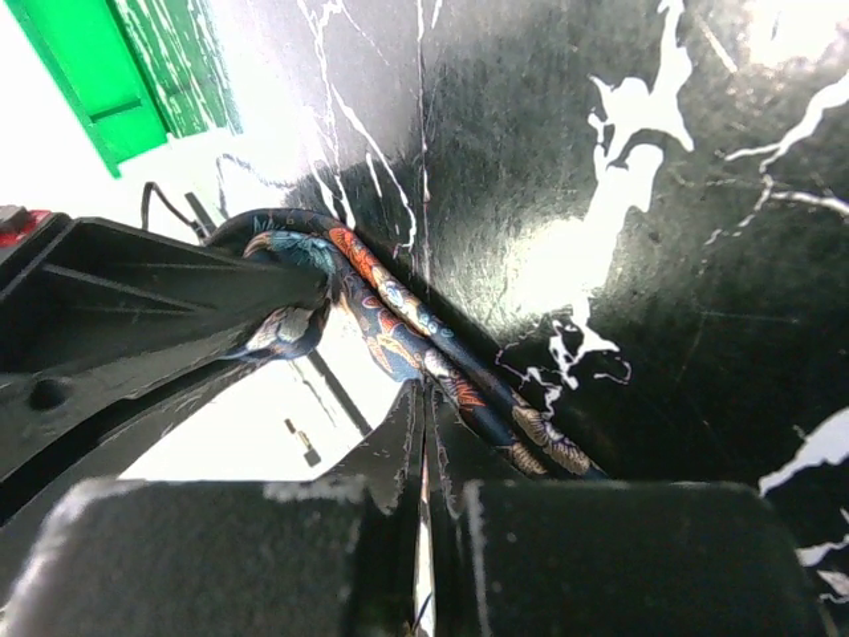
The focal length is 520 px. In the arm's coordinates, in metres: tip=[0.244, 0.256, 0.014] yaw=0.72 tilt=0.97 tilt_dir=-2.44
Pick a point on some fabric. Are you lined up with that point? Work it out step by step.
Fabric: pixel (411, 344)
Spot straight below the gripper: (445, 379)
Gap right in the image ~ -0.003 m
Gap up in the image ~ 0.020 m
Image right, in the arm's axes = (cos(yaw), sin(yaw)) = (cos(0.72), sin(0.72)) = (0.752, 0.659)
Image up, in the arm's axes = (-sin(yaw), cos(yaw)) = (-0.659, 0.752)
Move = gap right * image right + gap up * image up = -0.003 * (0.752, 0.659) + 0.020 * (-0.659, 0.752) = (-0.015, 0.013) m
Target = tip + move = (0.244, 0.256) + (-0.015, 0.013) = (0.229, 0.269) m
Distance to move = sqrt((-0.015)**2 + 0.013**2) = 0.01985 m
Lined up (within 0.02 m)? 0.01985 < 0.02, so yes
